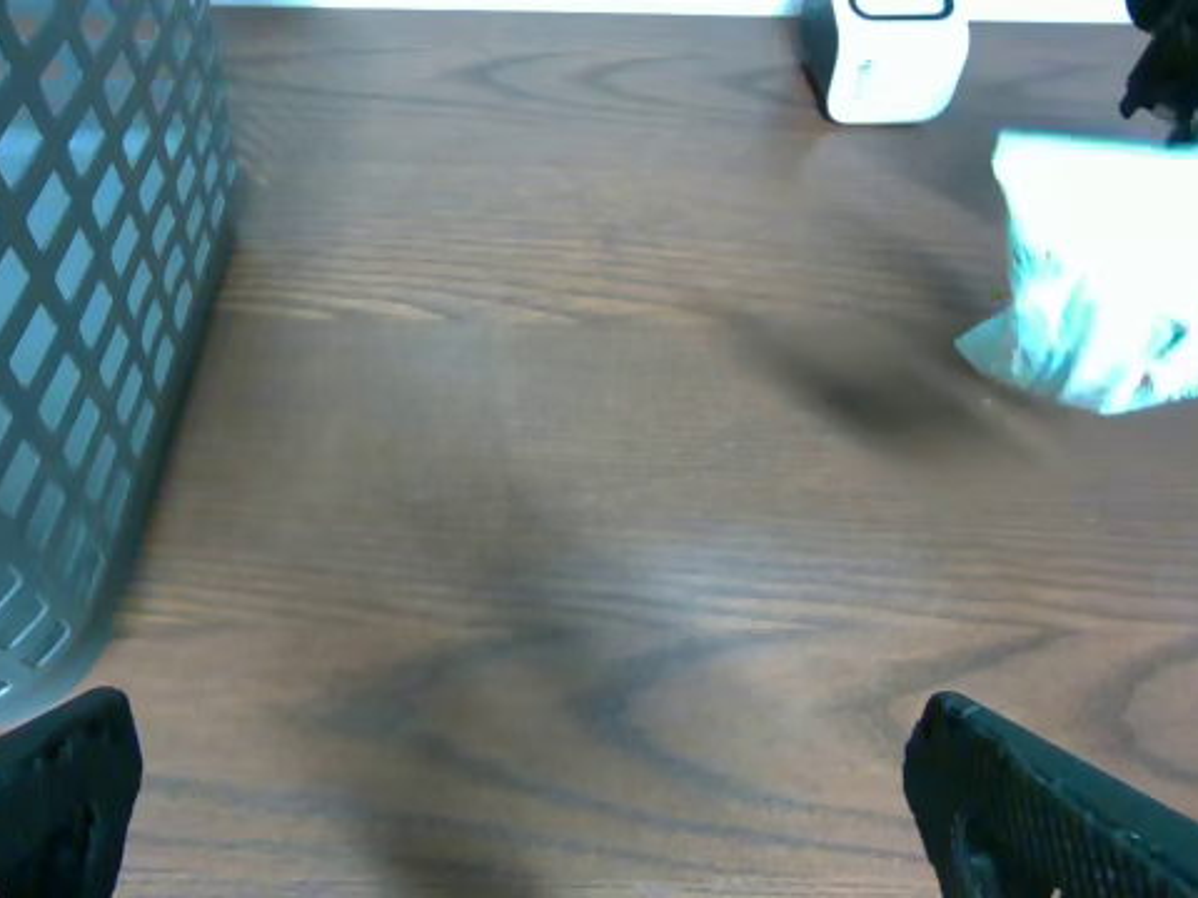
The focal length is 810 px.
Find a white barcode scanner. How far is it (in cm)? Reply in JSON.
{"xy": [879, 46], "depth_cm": 51.7}
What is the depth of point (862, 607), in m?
0.357
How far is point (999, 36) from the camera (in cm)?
63.9
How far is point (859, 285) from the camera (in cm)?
47.4
